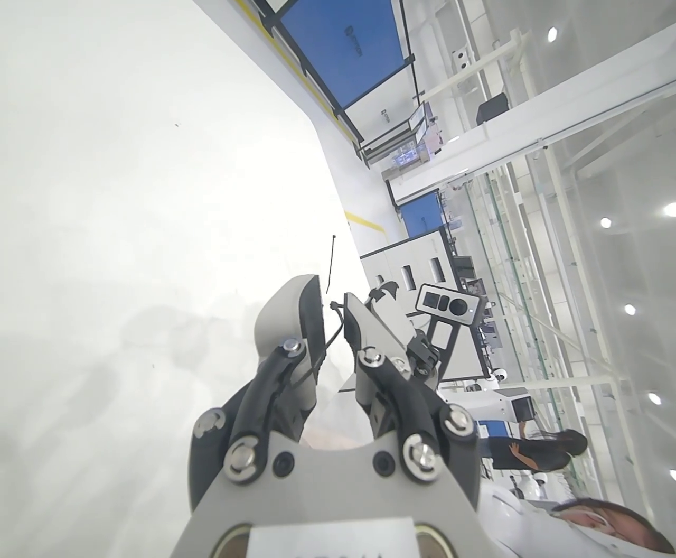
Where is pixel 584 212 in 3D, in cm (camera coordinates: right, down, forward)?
(363.0, -121.6, 337.8)

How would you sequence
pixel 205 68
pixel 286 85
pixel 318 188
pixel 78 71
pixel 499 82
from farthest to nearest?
1. pixel 499 82
2. pixel 286 85
3. pixel 318 188
4. pixel 205 68
5. pixel 78 71

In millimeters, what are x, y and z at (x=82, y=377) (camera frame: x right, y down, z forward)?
(-150, 48, 138)

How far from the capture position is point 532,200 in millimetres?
3890

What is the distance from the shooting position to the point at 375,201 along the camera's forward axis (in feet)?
11.171

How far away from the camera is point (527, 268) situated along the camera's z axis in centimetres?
417.1

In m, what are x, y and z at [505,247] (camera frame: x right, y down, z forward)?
(3.048, -0.871, 4.227)

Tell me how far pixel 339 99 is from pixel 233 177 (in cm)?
295.6

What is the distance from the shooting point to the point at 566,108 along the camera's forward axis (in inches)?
100.82

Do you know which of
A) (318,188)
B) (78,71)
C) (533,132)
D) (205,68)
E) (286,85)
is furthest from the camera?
(533,132)

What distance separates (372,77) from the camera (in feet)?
7.783

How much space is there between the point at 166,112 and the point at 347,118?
327.5 centimetres

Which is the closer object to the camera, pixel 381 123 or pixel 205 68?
pixel 205 68

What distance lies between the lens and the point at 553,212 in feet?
12.146

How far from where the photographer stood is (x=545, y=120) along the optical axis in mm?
2700

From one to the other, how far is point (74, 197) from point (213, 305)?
0.118m

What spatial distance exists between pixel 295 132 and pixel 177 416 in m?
0.513

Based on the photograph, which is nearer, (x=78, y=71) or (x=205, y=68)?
(x=78, y=71)

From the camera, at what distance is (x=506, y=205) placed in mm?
4097

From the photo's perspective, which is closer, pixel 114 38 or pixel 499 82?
pixel 114 38

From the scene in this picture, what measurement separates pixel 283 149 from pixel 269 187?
117mm

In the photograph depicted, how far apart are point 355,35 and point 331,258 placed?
2.486 meters

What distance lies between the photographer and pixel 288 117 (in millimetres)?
461
